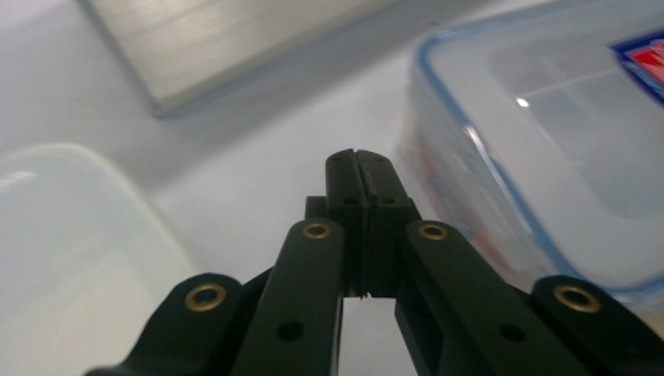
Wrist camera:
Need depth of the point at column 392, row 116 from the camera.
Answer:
About 213mm.
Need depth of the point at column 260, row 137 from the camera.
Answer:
About 204mm.
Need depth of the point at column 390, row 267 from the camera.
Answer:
About 86mm.
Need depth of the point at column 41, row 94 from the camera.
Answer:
About 219mm.
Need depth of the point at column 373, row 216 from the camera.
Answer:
About 86mm.
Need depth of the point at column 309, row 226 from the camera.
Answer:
About 82mm.
